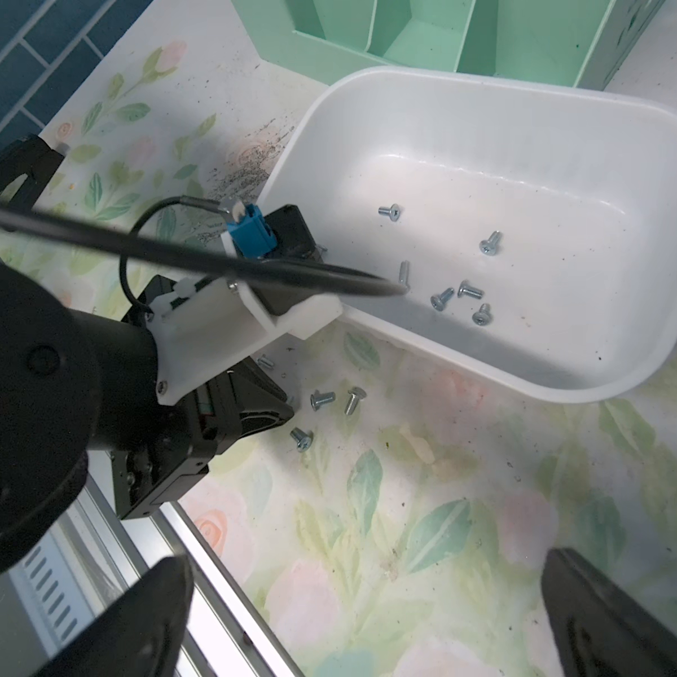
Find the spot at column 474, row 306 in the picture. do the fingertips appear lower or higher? Lower
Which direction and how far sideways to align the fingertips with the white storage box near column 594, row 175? Right by 6.0 in
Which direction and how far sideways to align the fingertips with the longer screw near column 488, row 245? Right by 3.6 in
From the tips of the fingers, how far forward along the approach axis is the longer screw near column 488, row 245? 8.2 in
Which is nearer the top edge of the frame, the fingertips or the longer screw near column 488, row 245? The longer screw near column 488, row 245
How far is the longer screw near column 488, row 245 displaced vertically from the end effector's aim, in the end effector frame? Up by 1.1 in
